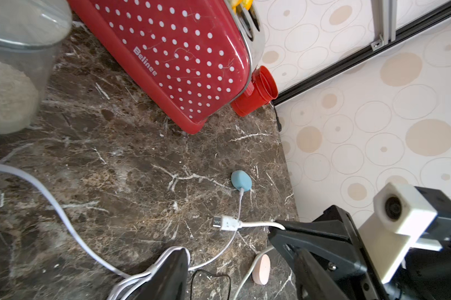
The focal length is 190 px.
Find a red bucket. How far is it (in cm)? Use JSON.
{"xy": [260, 92], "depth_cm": 50.0}
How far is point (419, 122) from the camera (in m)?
0.571
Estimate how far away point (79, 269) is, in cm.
21.0
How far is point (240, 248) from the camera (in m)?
0.421
